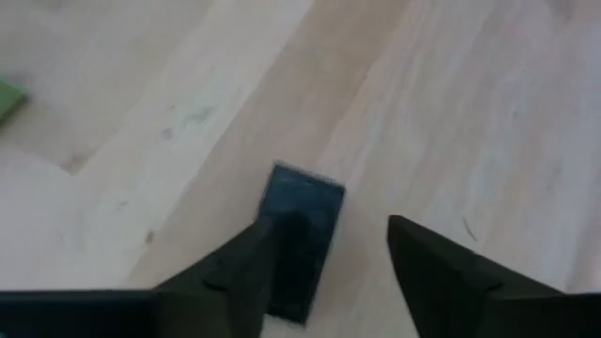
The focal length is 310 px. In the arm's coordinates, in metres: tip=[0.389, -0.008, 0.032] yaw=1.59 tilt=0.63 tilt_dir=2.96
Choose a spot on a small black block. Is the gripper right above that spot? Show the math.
Small black block: at (300, 238)
Where the gripper would land: (324, 228)
Offset right in the image ≈ -0.009 m
Offset up in the image ≈ -0.005 m
Image right, in the arm's axes = (cos(yaw), sin(yaw)) = (cos(1.59), sin(1.59)) = (-0.019, 1.000)
Image up, in the arm's axes = (-sin(yaw), cos(yaw)) = (-1.000, -0.019)
Move = offset right * image right + offset up * image up = -0.009 * (-0.019, 1.000) + (-0.005) * (-1.000, -0.019) = (0.005, -0.009) m
Target = tip + move = (0.389, -0.008) + (0.005, -0.009) = (0.394, -0.017) m
Distance to move = sqrt(0.005^2 + (-0.009)^2) = 0.010 m
Lined up (within 0.02 m)? 0.010 < 0.02, so yes
